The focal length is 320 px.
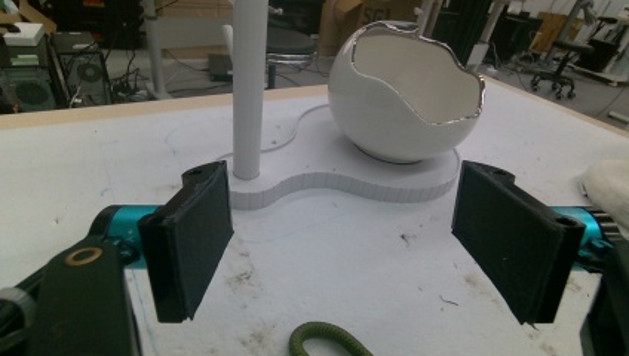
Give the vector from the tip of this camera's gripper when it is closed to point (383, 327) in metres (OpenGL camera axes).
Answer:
(0.028, -0.074, -0.063)

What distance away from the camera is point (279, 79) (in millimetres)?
2191

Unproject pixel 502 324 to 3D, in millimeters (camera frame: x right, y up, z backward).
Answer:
(111, -86, -189)

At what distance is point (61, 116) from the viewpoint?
30.1cm

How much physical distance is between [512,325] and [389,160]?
14.9cm

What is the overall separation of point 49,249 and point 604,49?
4762 millimetres

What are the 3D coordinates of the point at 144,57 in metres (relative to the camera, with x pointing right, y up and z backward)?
(-1.137, 0.810, -2.138)

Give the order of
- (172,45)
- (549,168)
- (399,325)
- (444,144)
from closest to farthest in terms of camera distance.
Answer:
(399,325) → (444,144) → (549,168) → (172,45)

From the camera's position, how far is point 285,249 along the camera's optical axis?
0.210 meters

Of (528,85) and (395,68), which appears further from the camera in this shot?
(528,85)

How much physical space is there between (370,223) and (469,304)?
0.083 meters

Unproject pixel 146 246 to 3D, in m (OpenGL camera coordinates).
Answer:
(-0.036, -0.015, -0.069)

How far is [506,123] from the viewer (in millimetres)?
458

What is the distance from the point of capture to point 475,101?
0.918 ft

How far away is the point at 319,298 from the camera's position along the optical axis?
184 millimetres

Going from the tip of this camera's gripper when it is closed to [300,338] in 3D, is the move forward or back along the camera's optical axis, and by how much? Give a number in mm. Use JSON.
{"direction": "forward", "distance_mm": 46}

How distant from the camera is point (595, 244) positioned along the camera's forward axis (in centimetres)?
7.2

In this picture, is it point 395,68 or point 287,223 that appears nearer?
point 287,223

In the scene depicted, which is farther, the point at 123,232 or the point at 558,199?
the point at 558,199

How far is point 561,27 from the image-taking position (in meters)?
3.399

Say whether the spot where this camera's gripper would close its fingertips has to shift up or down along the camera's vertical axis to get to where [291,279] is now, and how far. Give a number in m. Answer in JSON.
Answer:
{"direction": "down", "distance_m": 0.053}

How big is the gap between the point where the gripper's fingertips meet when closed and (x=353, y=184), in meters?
0.155

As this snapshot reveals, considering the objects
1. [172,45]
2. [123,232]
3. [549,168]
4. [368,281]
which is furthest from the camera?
[172,45]

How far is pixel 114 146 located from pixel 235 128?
125mm

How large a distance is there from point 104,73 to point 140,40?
1140mm

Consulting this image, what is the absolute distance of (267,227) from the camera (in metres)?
0.224

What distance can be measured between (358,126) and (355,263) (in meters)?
0.112
